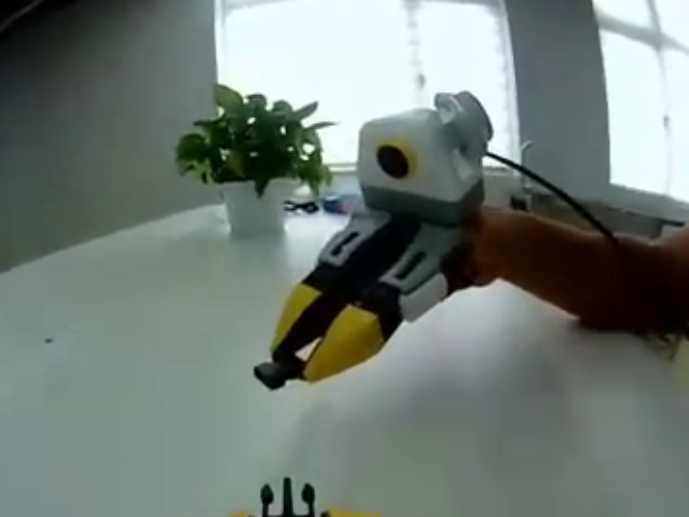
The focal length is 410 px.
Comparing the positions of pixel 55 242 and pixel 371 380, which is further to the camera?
pixel 55 242

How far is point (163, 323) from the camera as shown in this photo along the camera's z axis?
399mm

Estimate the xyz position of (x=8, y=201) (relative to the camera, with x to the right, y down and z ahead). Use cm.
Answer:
(-259.3, -58.3, 241.7)

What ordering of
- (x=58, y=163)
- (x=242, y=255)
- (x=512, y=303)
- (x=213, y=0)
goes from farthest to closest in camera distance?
(x=58, y=163) > (x=213, y=0) > (x=242, y=255) > (x=512, y=303)

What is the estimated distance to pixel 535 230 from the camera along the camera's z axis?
32.2 centimetres

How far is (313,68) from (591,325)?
226.2 cm

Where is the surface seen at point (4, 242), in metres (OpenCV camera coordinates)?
(-2.730, -0.262, 2.501)

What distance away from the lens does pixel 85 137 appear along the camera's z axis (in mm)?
2289

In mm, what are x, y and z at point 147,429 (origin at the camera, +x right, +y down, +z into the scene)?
(-124, 107, 222)

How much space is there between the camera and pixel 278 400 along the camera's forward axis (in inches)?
10.38

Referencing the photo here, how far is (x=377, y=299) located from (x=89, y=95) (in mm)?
2857

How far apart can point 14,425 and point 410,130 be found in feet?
1.109

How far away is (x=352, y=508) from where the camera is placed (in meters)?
0.169

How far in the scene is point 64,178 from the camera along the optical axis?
92.74 inches

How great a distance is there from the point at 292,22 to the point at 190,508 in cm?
258.9

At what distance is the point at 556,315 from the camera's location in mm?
418

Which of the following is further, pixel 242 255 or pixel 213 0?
pixel 213 0

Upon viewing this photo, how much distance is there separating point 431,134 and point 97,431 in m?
0.282

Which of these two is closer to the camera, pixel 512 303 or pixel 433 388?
pixel 433 388

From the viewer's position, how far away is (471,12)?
2068 millimetres

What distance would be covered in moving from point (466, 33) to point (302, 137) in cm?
181.9

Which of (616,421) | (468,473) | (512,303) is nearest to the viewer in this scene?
(468,473)

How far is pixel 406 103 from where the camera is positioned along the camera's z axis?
7.358ft
